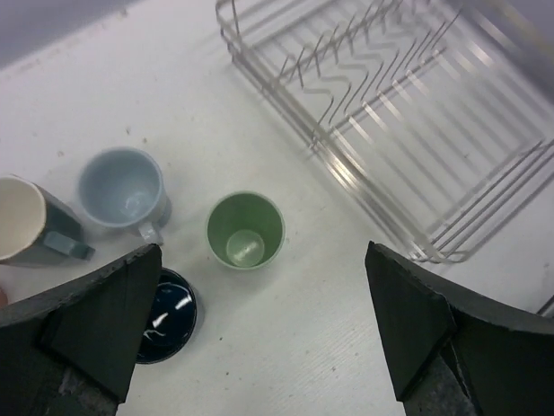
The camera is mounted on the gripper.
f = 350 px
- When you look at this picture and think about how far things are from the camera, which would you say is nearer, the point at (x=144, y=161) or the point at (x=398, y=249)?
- the point at (x=144, y=161)
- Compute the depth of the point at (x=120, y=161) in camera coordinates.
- 36.7 cm
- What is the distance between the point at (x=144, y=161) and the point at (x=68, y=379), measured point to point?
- 30.6 cm
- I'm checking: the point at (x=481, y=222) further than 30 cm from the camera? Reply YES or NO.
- YES
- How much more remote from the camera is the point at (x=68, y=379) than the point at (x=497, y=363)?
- 2.5 cm
